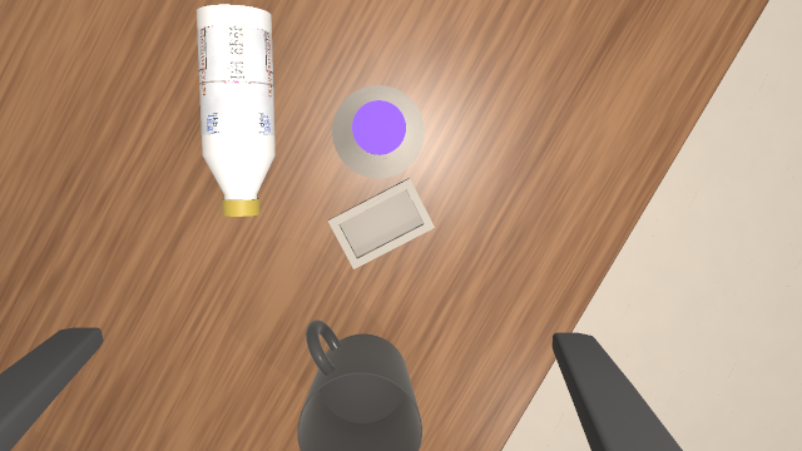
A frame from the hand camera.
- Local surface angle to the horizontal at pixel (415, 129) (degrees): 65
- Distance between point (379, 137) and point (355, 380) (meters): 0.27
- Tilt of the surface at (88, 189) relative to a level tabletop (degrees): 0
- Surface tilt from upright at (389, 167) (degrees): 25
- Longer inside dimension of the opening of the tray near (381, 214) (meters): 0.07
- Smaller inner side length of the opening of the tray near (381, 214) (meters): 0.03
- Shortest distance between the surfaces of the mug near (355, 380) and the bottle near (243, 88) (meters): 0.10
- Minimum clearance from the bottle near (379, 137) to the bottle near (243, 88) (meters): 0.05
